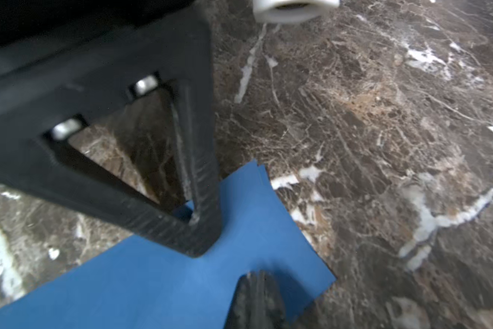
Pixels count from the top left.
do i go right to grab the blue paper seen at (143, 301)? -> No
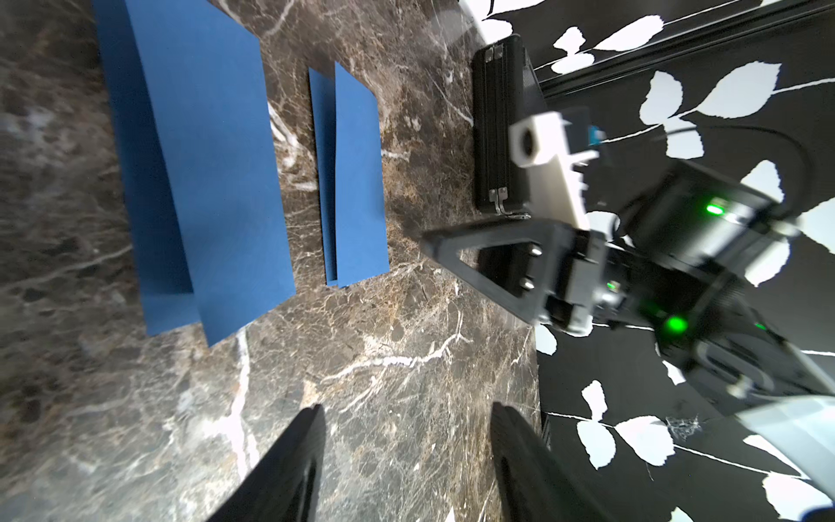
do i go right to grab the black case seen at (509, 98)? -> Yes
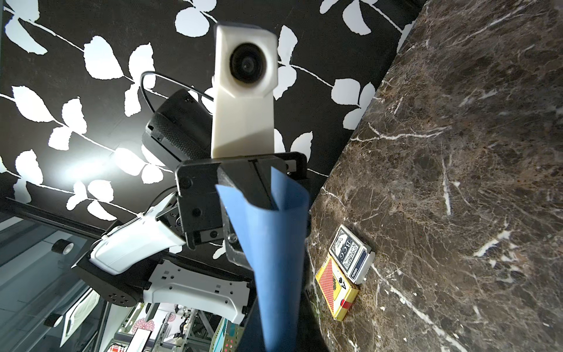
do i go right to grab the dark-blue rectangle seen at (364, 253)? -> Yes
